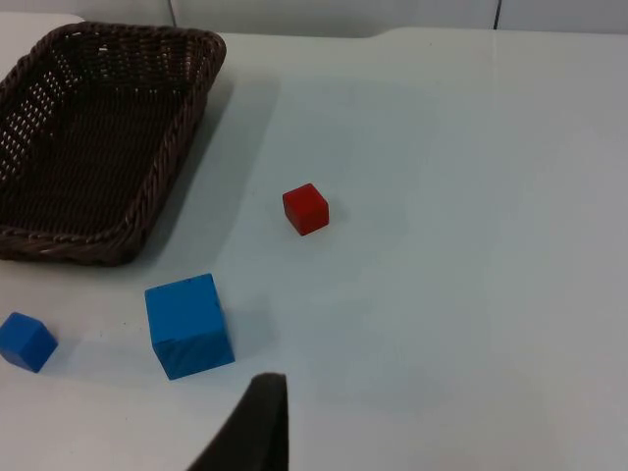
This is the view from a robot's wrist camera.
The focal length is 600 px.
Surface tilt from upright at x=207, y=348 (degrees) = 2
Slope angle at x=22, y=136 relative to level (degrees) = 77
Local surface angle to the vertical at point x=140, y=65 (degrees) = 10
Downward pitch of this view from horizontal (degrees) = 48
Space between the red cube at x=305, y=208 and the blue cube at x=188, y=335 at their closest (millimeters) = 100
